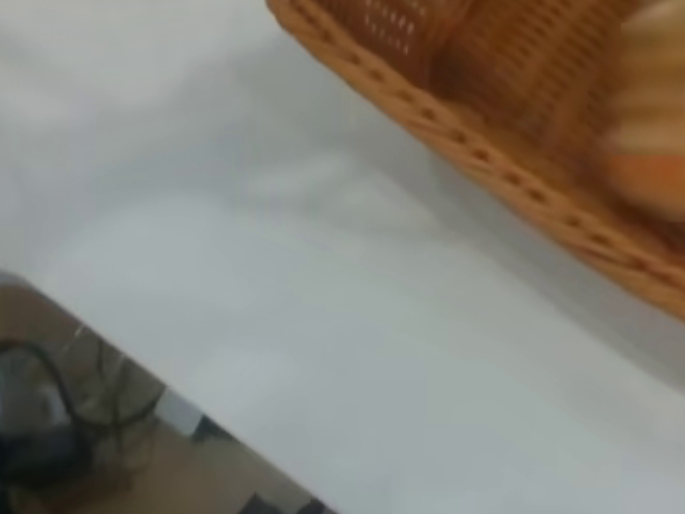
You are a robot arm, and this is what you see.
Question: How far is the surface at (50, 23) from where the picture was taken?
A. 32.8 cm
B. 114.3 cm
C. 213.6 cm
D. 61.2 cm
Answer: D

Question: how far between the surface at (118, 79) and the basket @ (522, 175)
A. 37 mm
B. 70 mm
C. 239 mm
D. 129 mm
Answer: C

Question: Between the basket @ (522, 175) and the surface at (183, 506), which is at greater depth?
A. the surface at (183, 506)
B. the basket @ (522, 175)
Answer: A

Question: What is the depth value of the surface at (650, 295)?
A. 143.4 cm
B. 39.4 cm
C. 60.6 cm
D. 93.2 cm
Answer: B

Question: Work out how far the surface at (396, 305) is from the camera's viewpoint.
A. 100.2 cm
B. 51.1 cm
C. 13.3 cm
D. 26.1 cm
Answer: B

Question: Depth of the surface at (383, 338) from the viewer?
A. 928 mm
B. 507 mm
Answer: B

